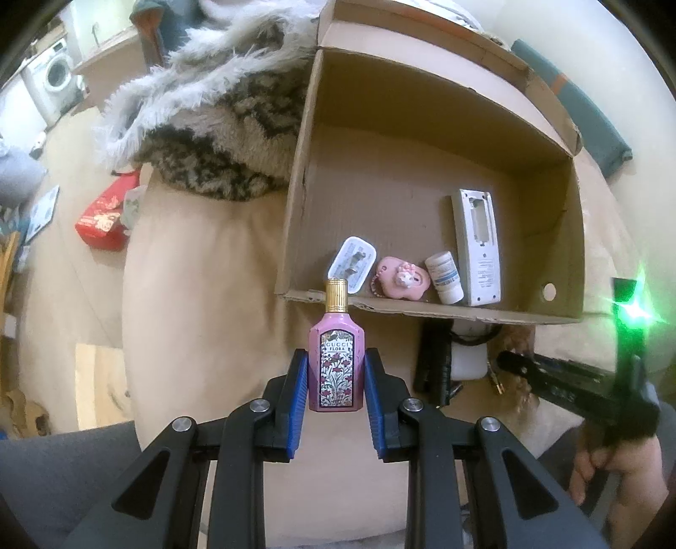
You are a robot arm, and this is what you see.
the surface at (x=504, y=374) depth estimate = 22.5 centimeters
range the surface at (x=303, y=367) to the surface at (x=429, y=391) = 15.0 centimeters
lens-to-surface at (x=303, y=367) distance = 10.0 centimeters
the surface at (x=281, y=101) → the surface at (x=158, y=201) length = 17.0 centimeters
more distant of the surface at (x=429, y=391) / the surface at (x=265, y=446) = The surface at (x=429, y=391)
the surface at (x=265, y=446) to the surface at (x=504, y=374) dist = 26.3 centimeters
